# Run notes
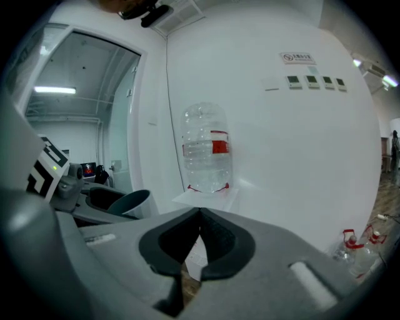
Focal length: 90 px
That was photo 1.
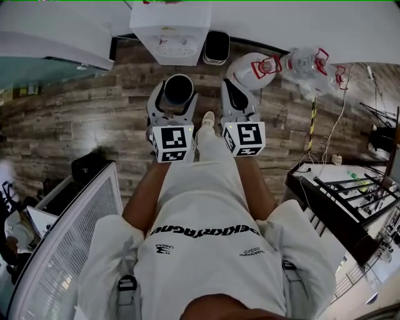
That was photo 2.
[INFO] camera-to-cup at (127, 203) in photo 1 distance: 14.8 cm
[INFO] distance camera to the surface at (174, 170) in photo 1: 87.4 cm
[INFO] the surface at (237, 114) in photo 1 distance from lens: 56.1 cm
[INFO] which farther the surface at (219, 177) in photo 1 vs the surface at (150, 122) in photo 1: the surface at (150, 122) in photo 1
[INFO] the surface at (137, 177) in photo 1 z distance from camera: 79.2 cm
